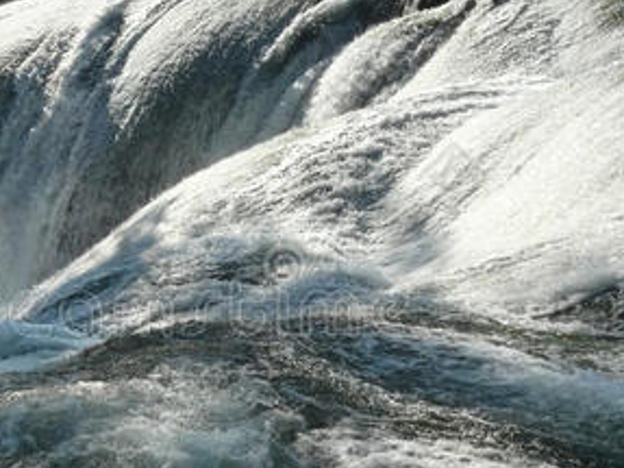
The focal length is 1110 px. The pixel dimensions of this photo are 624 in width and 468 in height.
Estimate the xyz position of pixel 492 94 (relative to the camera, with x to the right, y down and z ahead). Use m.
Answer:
(1.59, -1.24, 10.25)

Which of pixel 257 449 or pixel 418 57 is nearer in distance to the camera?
pixel 257 449

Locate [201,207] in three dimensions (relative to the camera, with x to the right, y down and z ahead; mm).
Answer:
(-962, -227, 9603)

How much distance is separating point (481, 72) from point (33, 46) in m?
6.25

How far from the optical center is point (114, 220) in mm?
12006

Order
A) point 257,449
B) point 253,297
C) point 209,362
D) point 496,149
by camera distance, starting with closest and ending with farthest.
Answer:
point 257,449 < point 209,362 < point 253,297 < point 496,149

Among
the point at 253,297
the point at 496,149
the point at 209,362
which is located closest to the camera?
the point at 209,362

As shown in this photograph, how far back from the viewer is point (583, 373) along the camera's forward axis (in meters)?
6.04

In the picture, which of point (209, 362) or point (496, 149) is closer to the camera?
point (209, 362)

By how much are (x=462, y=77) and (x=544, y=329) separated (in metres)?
4.89

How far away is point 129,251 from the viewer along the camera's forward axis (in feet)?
31.0

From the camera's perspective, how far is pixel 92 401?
6.06 m

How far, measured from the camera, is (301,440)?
550 centimetres

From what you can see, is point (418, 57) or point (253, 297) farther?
point (418, 57)

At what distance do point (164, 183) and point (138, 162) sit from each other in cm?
44

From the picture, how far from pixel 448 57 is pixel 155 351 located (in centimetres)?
569

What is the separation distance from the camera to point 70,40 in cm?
1422

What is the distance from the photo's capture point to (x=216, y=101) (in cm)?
1263

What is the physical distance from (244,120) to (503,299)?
5772mm

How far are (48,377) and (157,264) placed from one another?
2.07m

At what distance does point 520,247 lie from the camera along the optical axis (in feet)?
25.5

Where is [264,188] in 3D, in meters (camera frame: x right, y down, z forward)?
(-0.41, -0.39, 9.47)

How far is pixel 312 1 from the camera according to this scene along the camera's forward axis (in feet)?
43.6
